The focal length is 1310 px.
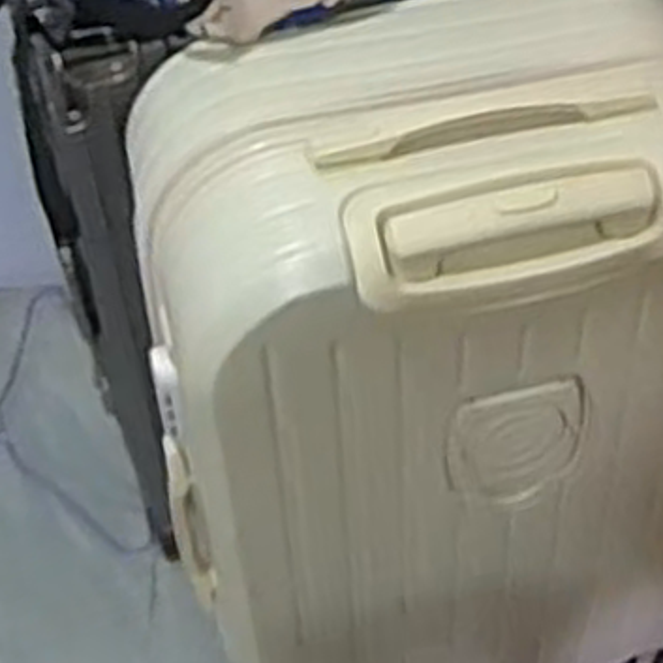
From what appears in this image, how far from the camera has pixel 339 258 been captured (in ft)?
2.43

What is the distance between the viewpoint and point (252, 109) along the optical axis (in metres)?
0.82

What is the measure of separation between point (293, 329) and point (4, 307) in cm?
90.0

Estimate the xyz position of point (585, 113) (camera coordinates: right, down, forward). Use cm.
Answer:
(15.3, -13.2, 77.8)

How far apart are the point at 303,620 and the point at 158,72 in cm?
40.8

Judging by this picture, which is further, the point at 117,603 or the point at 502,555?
the point at 117,603

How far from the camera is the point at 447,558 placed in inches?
37.83

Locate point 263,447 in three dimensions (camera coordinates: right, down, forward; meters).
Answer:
(-0.040, 0.071, 0.824)

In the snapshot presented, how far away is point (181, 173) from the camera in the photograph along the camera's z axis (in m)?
0.82

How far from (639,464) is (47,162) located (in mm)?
494

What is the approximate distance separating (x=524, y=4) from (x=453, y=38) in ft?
0.20

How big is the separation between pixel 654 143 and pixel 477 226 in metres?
0.12

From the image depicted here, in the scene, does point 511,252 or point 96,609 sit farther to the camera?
point 96,609

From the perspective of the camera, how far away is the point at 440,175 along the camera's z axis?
2.490 ft

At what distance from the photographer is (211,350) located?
0.77 meters

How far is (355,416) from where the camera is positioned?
82.7 centimetres

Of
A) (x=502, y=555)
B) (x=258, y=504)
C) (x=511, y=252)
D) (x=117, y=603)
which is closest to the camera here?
(x=511, y=252)

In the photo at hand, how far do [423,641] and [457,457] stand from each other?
22.6 centimetres

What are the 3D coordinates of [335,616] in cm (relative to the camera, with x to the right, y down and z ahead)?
(0.4, 21.0, 98.3)

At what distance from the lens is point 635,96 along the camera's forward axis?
784mm

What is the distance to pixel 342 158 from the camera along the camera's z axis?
0.77 meters

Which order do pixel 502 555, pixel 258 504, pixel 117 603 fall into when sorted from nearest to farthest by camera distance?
pixel 258 504
pixel 502 555
pixel 117 603
